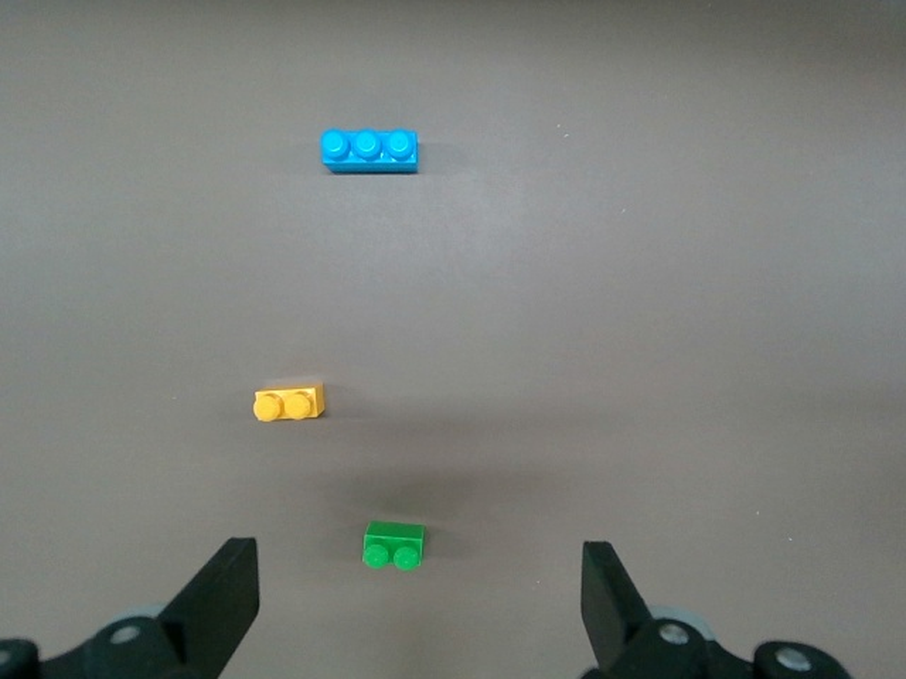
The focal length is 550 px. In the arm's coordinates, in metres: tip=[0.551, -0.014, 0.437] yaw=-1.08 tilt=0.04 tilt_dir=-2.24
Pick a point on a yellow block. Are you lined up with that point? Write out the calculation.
Yellow block: at (297, 402)
Where the gripper would land: (442, 352)
Error right in the picture ~ -0.147 m
Error up in the picture ~ -0.041 m
Picture right, in the arm's axes = (cos(yaw), sin(yaw)) = (cos(-1.08), sin(-1.08)) = (0.471, -0.882)
Picture up, in the arm's axes = (-sin(yaw), cos(yaw)) = (0.882, 0.471)
Move = error right * picture right + error up * picture up = -0.147 * (0.471, -0.882) + (-0.041) * (0.882, 0.471) = (-0.105, 0.110) m
Target = tip + move = (0.551, -0.014) + (-0.105, 0.110) = (0.446, 0.096) m
Distance to move = sqrt((-0.105)**2 + 0.110**2) = 0.152 m
Lined up (within 0.02 m)? 0.152 >= 0.02, so no
